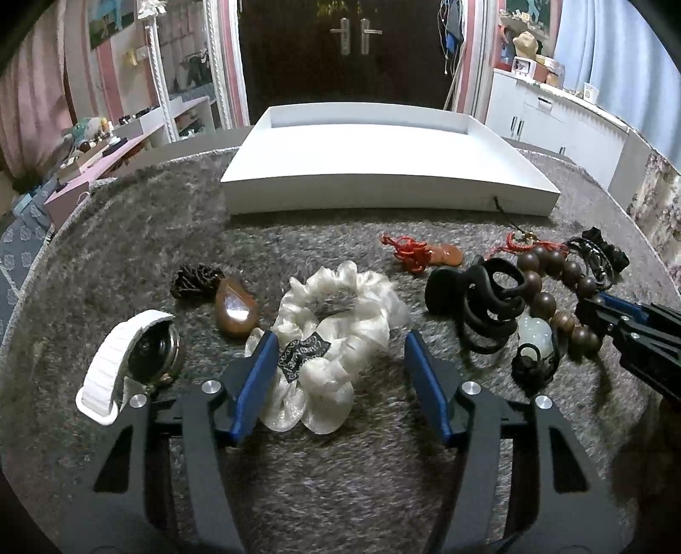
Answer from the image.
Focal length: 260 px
Which is nearer to us in this shot, the spot at (x=316, y=295) or the white tray at (x=383, y=188)?
spot at (x=316, y=295)

Camera distance of the white scrunchie at (x=336, y=324)? Measure in cm. Just the number.
11.9

nearer the camera? the spot at (x=306, y=374) or the spot at (x=158, y=156)
spot at (x=306, y=374)

how far is the white tray at (x=383, y=188) from the white scrunchie at (x=336, y=324) in real life
Measure in cm. Just the number.
12.3

Give me the depth of the spot at (x=250, y=99). Measure in cm. Just the number.
143.0

Quick one: the spot at (x=452, y=94) or the spot at (x=417, y=469), which is farther out from the camera?
spot at (x=452, y=94)

Depth estimate for the spot at (x=371, y=161), please. Measure in cm. Just the number.
27.1

